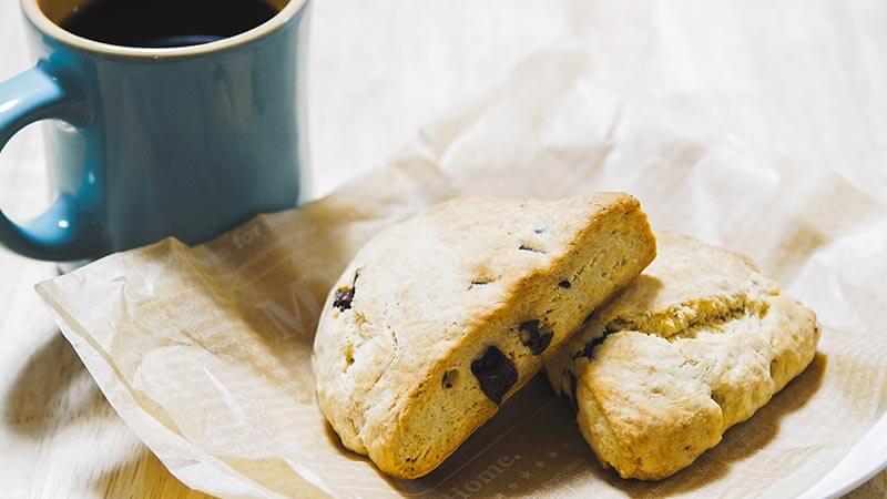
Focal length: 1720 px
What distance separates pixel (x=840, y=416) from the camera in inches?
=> 18.4in
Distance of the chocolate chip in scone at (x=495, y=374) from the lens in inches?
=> 17.7in
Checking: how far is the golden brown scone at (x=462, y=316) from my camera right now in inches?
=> 17.4in
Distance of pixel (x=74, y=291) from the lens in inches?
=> 18.5in
